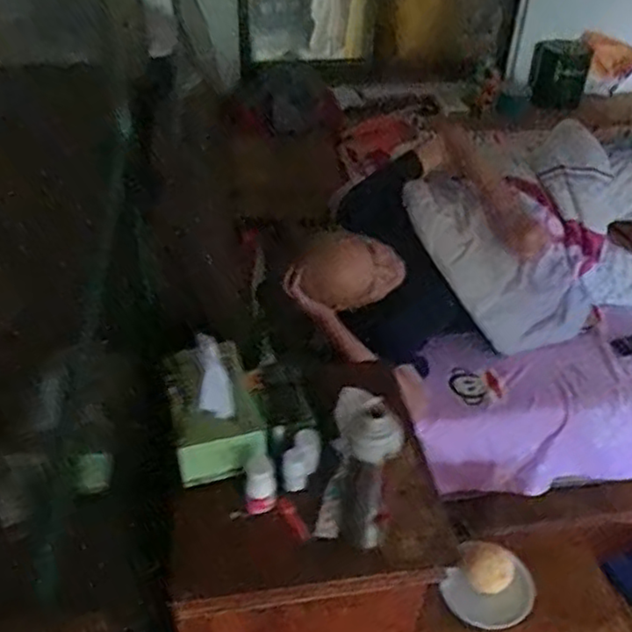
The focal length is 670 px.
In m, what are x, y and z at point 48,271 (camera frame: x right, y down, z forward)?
(-0.417, -0.069, 1.042)

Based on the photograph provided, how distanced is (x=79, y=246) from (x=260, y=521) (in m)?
0.525

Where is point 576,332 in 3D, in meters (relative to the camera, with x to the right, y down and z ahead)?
(0.632, 0.039, 1.620)

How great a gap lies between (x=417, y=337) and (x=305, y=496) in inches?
26.97

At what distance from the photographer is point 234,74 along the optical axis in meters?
2.501

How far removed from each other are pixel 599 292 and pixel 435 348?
0.533 meters

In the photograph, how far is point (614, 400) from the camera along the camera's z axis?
1497 millimetres

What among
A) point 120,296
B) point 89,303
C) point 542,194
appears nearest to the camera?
point 89,303

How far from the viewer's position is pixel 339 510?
941 millimetres

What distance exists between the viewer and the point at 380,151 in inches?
91.72

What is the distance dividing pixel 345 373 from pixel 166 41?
86.7cm

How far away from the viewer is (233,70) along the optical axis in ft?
8.157

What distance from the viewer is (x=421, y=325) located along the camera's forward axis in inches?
62.09

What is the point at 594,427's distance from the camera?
1.489 metres

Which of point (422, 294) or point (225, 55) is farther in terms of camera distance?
point (225, 55)

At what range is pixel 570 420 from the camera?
1465 millimetres

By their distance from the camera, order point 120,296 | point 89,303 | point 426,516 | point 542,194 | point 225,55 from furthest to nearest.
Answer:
1. point 225,55
2. point 542,194
3. point 120,296
4. point 89,303
5. point 426,516

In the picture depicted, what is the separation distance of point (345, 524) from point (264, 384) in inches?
10.96

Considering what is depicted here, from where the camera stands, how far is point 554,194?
1770mm

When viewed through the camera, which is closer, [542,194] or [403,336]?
[403,336]

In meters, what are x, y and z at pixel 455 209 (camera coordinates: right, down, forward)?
(0.331, -0.254, 1.590)

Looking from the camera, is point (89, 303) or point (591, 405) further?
point (591, 405)

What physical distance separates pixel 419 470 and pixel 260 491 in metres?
0.256
